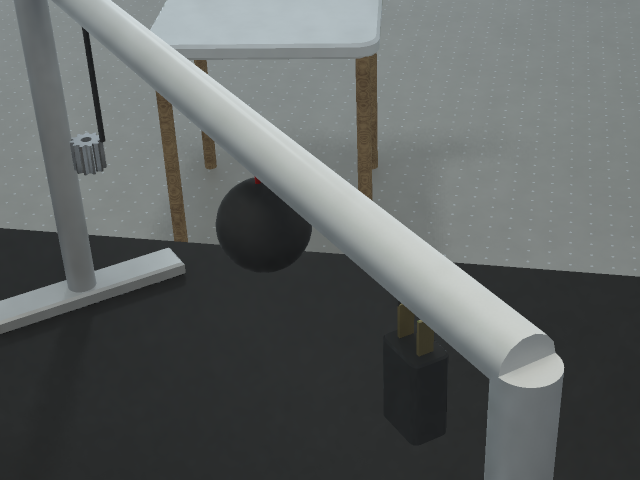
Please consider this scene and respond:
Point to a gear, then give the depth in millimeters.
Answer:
(88, 153), 674 millimeters

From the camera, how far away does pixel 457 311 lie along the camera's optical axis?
0.344m

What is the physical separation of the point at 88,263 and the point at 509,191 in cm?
171.5

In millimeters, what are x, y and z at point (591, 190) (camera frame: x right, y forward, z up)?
(601, 2428, 109)

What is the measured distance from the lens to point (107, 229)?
2361mm

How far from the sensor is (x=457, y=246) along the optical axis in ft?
7.383

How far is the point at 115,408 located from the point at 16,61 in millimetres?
2648

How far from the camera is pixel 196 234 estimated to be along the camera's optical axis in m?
2.329

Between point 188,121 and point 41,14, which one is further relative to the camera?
point 188,121

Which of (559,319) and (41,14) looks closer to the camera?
(41,14)

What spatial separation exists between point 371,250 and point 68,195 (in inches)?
18.34

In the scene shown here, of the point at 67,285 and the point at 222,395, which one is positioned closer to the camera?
the point at 222,395

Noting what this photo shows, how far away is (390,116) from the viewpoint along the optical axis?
109.85 inches

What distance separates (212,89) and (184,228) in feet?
5.760

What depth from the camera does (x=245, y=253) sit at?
1.546 feet

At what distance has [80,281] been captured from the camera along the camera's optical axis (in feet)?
2.746

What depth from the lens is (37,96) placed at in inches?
29.82

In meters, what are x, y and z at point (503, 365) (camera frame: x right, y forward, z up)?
(0.055, 0.326, -0.037)
